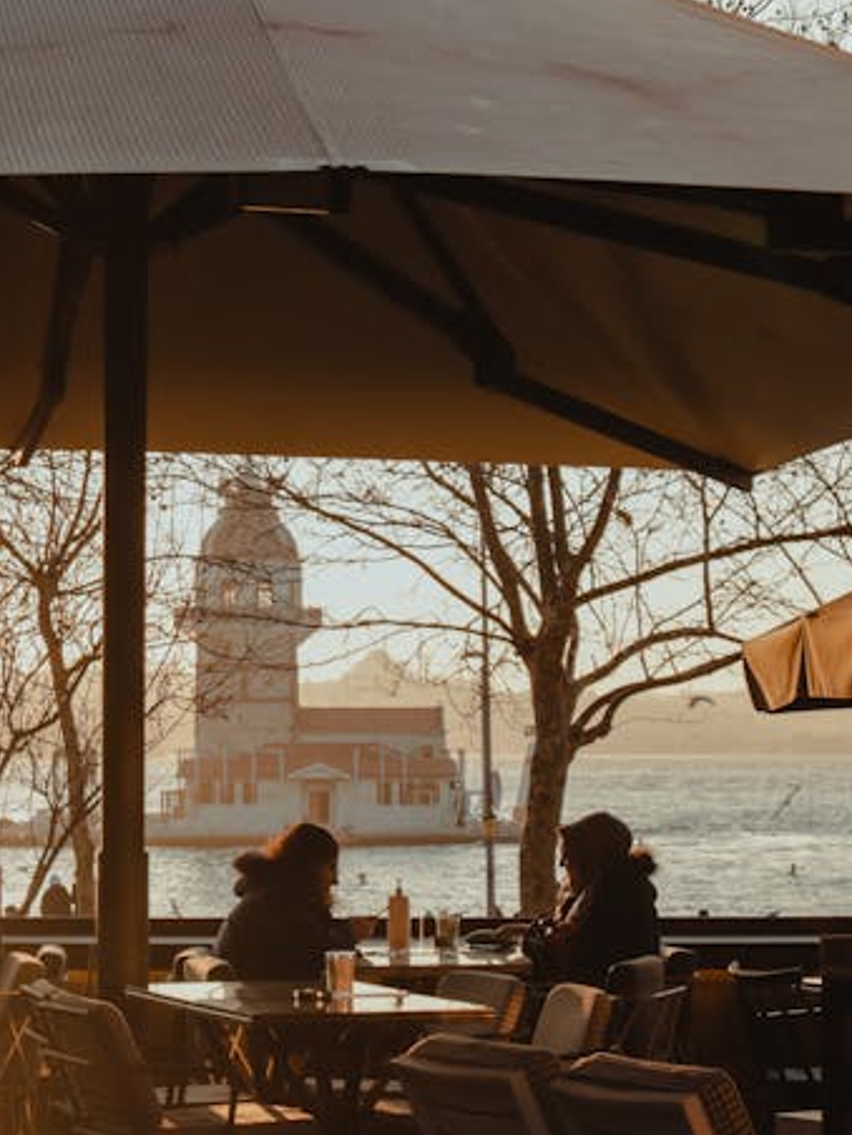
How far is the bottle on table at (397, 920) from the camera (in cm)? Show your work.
Edges: (398, 885), (398, 955)
Physical size: about 26.2 cm
Size in the image = 955 - 885 = 70 px
Focal length: about 2630 px
Depth = focal length * physical size / size in the image = 2630 * 26.2 / 70 = 984.4 cm
